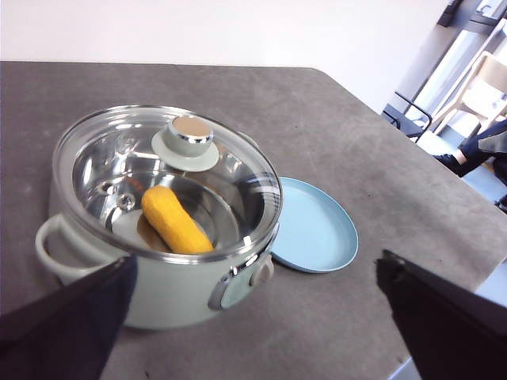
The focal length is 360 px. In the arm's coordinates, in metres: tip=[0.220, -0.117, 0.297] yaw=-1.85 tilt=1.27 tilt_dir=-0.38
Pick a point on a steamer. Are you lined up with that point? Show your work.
Steamer: at (159, 238)
Spot straight below the gripper: below the image
Error right in the image ≈ -0.050 m
Error up in the image ≈ 0.213 m
Image right, in the arm's axes = (cos(yaw), sin(yaw)) = (cos(-1.85), sin(-1.85)) = (-0.276, -0.961)
Image up, in the arm's axes = (-sin(yaw), cos(yaw)) = (0.961, -0.276)
Move = error right × image right + error up × image up = -0.050 × (-0.276, -0.961) + 0.213 × (0.961, -0.276) = (0.218, -0.011) m
New position = tip + move = (0.220, -0.117) + (0.218, -0.011) = (0.438, -0.128) m
Distance to move = √(0.218² + (-0.011)²) = 0.218 m
Lined up (within 0.02 m)? 0.218 ≥ 0.02, so no
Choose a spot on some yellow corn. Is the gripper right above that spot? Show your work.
Yellow corn: at (175, 221)
Spot straight below the gripper: below the image
Error right in the image ≈ -0.036 m
Error up in the image ≈ 0.213 m
Image right, in the arm's axes = (cos(yaw), sin(yaw)) = (cos(-1.85), sin(-1.85)) = (-0.276, -0.961)
Image up, in the arm's axes = (-sin(yaw), cos(yaw)) = (0.961, -0.276)
Move = error right × image right + error up × image up = -0.036 × (-0.276, -0.961) + 0.213 × (0.961, -0.276) = (0.215, -0.024) m
New position = tip + move = (0.220, -0.117) + (0.215, -0.024) = (0.435, -0.141) m
Distance to move = √(0.215² + (-0.024)²) = 0.216 m
Lined up (within 0.02 m)? 0.216 ≥ 0.02, so no
